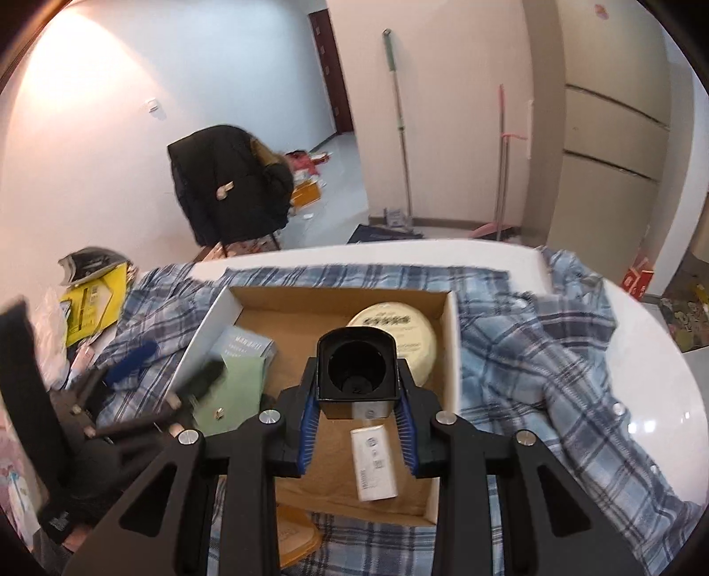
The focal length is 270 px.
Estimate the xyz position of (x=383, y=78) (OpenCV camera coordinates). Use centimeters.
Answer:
(14.9, -107.5, 102.2)

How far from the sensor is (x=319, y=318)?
11.13 inches

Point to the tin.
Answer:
(399, 336)

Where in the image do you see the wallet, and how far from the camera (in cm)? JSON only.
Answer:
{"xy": [234, 390], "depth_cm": 20.8}

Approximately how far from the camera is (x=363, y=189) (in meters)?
2.184

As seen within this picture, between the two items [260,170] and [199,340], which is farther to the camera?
[260,170]

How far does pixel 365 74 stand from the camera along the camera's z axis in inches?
40.76

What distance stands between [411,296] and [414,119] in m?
1.289

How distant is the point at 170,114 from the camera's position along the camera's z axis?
1.290 meters

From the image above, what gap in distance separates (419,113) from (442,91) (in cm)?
17.3

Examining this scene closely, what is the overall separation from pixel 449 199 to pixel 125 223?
6.465 feet

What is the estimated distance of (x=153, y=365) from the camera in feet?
0.923

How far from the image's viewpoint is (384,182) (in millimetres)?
1467

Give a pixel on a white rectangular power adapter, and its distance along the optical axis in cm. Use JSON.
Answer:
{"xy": [374, 461], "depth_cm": 14.2}

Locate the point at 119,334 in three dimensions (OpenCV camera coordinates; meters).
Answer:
(-0.381, 0.062, 0.320)

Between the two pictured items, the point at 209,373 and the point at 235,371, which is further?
the point at 235,371

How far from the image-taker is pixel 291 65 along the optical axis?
2.402 metres

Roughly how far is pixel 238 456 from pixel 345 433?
0.159 metres

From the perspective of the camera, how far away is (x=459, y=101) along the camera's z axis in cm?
99.2

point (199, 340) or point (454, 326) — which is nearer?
point (454, 326)
